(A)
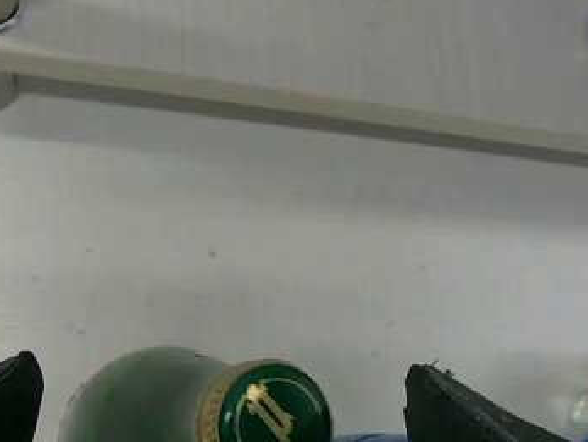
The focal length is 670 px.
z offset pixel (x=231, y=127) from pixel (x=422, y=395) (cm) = 23
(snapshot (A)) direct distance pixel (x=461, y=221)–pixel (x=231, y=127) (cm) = 15
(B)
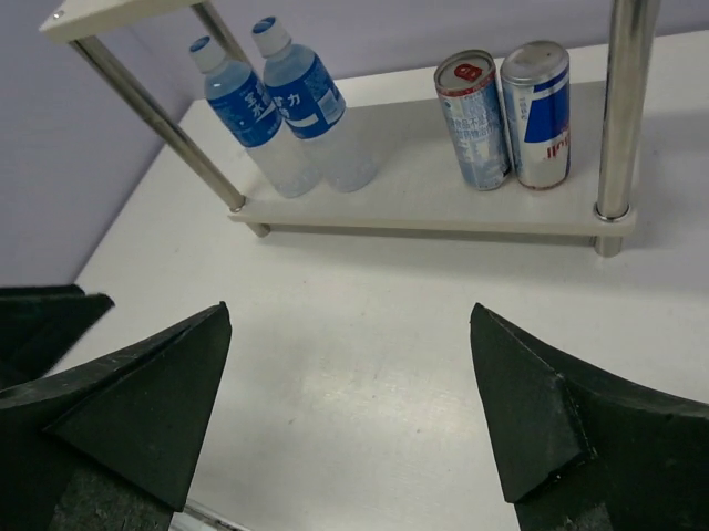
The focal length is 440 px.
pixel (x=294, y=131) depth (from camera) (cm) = 47
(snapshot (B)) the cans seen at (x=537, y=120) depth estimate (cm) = 36
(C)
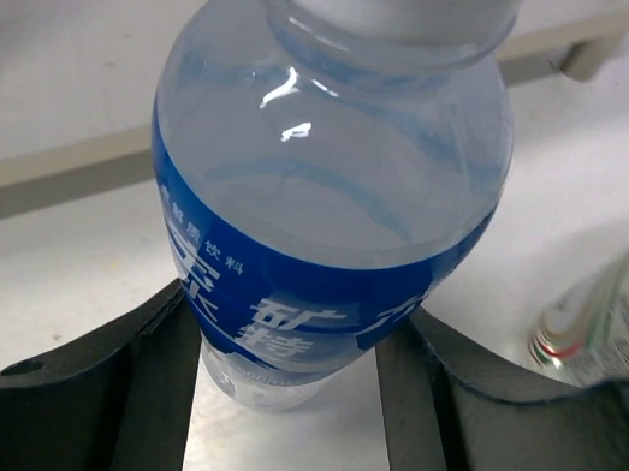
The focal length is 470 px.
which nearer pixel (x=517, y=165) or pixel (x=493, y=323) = pixel (x=493, y=323)
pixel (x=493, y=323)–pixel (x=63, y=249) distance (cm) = 23
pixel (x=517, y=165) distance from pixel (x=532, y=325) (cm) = 10
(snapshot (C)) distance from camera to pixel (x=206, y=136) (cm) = 6
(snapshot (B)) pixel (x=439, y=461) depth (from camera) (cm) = 40
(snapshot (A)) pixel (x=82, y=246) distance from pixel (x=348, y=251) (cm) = 14
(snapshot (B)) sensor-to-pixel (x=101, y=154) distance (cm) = 83
